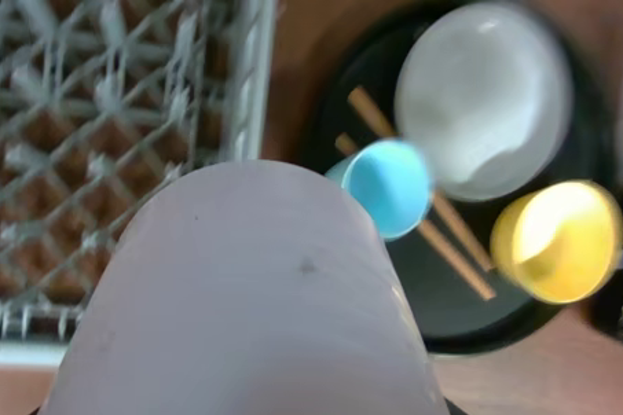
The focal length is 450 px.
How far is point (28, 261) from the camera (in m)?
0.385
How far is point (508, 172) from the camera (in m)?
0.458
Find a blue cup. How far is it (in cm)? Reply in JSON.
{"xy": [383, 176], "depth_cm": 38.3}
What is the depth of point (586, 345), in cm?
51.8
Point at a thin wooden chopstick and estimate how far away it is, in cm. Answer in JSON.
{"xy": [362, 102], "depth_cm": 42.6}
